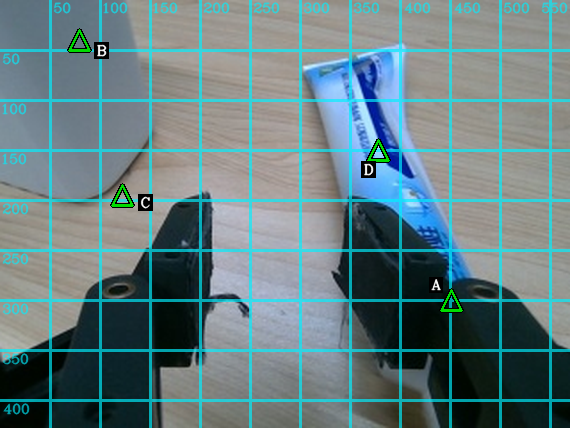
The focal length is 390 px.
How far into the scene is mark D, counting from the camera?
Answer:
~160mm.
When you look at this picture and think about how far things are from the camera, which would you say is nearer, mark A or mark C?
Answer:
Mark A.
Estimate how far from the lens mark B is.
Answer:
~130mm.
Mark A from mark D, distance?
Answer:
~97mm.
